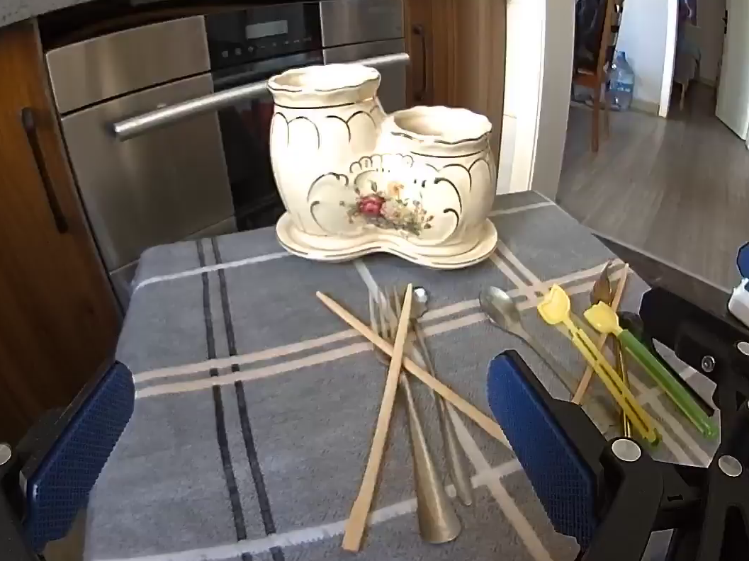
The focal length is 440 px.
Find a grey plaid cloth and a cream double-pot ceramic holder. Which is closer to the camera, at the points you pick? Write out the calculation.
Grey plaid cloth: at (240, 409), depth ≈ 24.3 cm
Cream double-pot ceramic holder: at (382, 175), depth ≈ 30.3 cm
Depths: 24.3 < 30.3
Closer to the camera: grey plaid cloth
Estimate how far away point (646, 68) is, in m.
2.404
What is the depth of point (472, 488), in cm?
18.4
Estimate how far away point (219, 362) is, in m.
0.278
